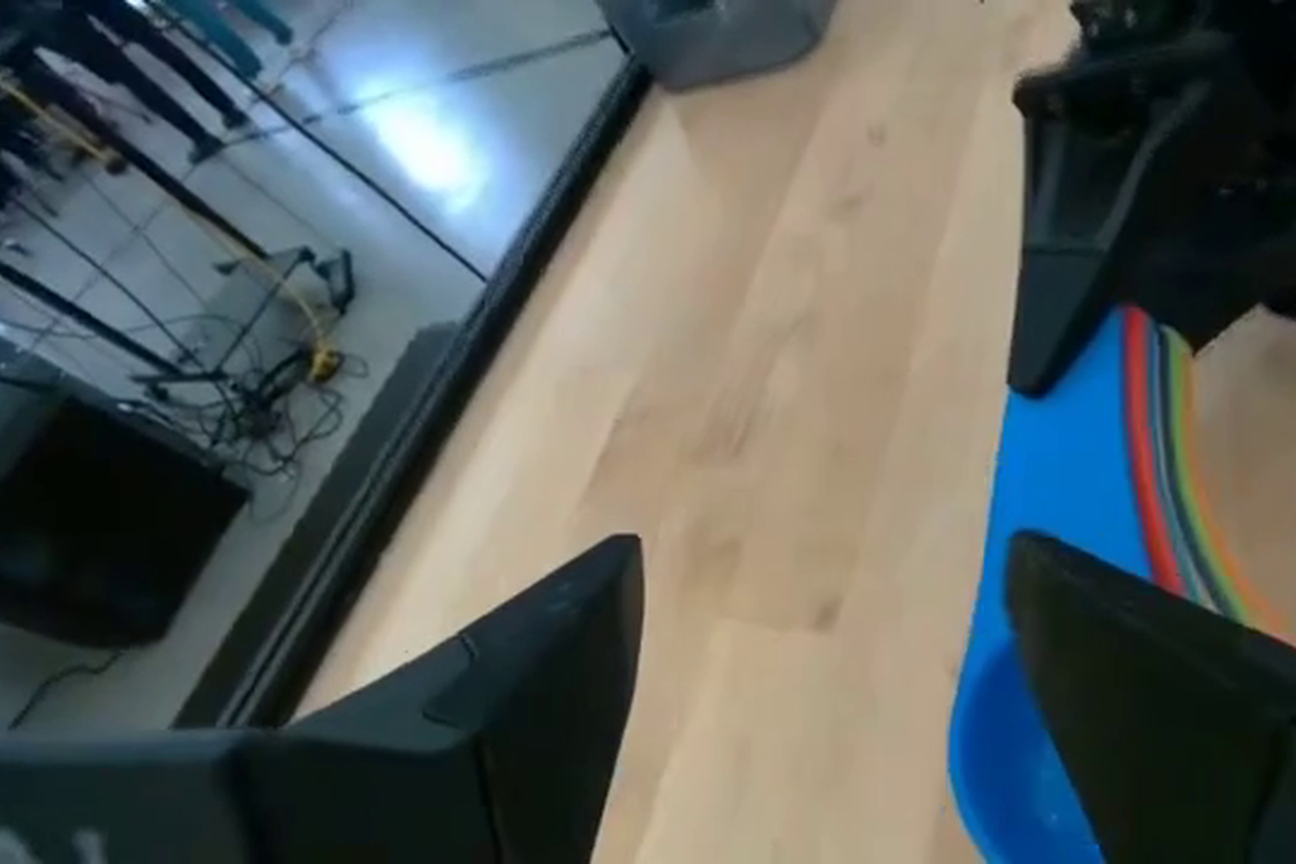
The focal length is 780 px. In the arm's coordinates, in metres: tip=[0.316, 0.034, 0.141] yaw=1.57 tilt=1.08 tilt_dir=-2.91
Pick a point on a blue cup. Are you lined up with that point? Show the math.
Blue cup: at (1018, 750)
Going straight down, the gripper lands at: (1008, 820)
Gap right in the image ≈ 0.013 m
Gap up in the image ≈ -0.003 m
Image right, in the arm's axes = (cos(yaw), sin(yaw)) = (cos(1.57), sin(1.57)) = (0.001, 1.000)
Image up, in the arm's axes = (-sin(yaw), cos(yaw)) = (-1.000, 0.001)
Move = gap right × image right + gap up × image up = 0.013 × (0.001, 1.000) + (-0.003) × (-1.000, 0.001) = (0.003, 0.013) m
New position = tip + move = (0.316, 0.034) + (0.003, 0.013) = (0.319, 0.047) m
Length of the move = √(0.003² + 0.013²) = 0.013 m
Lined up (within 0.02 m)? 0.013 < 0.02, so yes
